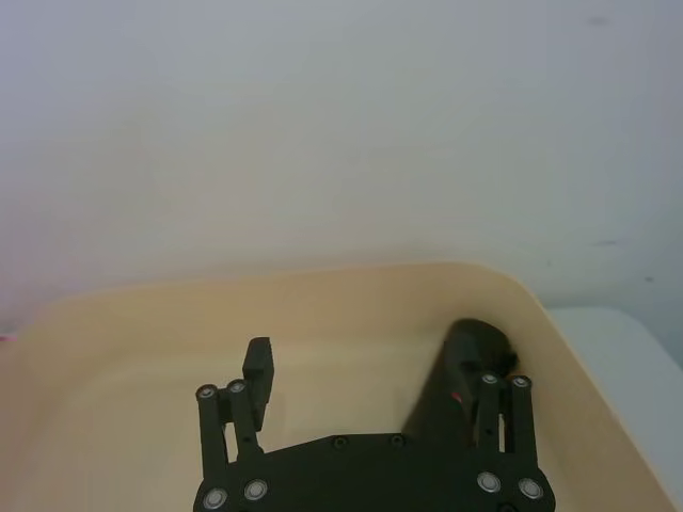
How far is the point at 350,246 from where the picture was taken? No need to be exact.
379 mm.
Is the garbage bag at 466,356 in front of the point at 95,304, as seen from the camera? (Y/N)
Y.
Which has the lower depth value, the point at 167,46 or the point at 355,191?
The point at 167,46.
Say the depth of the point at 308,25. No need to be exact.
277 mm.
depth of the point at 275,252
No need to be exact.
382 mm.
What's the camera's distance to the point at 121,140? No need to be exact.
322 mm.
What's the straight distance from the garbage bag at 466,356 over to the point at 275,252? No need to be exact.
252 mm.
